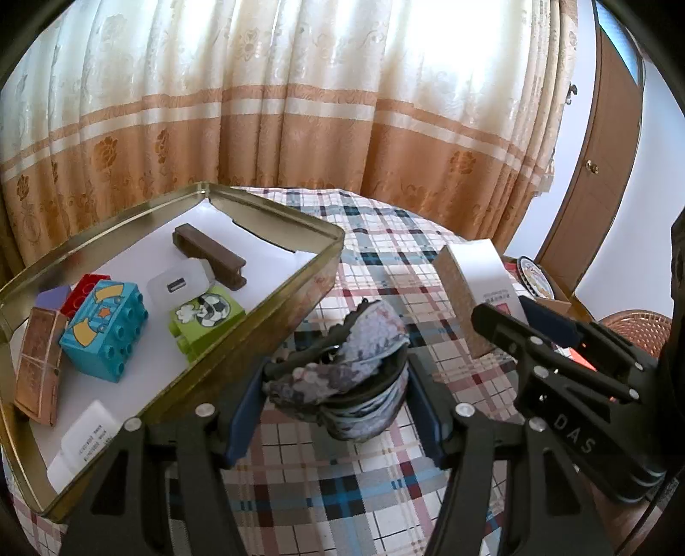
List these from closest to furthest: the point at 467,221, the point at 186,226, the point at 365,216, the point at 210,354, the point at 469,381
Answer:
the point at 210,354 → the point at 469,381 → the point at 186,226 → the point at 365,216 → the point at 467,221

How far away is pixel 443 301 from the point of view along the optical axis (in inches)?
9.43

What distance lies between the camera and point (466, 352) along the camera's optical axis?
0.641 ft

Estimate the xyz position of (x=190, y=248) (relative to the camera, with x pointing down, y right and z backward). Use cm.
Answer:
(-3.9, -12.6, -20.2)

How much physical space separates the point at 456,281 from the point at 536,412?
0.112 meters

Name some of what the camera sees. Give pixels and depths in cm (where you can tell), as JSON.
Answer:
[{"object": "wicker seat", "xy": [633, 329]}, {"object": "blue block", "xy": [105, 329]}, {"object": "wooden door", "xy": [600, 170]}, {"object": "gold tin tray", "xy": [274, 324], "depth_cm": 15.3}, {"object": "white charger", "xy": [175, 284], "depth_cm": 13.6}, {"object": "brown bar", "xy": [210, 254]}]

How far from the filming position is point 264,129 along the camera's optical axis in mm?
444

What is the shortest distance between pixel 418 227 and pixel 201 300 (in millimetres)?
299

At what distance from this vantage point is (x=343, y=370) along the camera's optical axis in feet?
0.307

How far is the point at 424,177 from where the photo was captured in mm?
624

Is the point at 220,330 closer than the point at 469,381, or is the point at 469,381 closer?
the point at 220,330

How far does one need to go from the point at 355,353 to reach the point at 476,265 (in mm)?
128

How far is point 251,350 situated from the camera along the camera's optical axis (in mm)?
139

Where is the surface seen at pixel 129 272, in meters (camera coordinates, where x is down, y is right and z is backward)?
(-0.018, -0.185, -0.182)

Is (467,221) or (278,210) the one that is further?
(467,221)

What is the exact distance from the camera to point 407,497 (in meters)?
0.108

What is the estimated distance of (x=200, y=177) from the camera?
492 millimetres

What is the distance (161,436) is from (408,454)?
129 mm
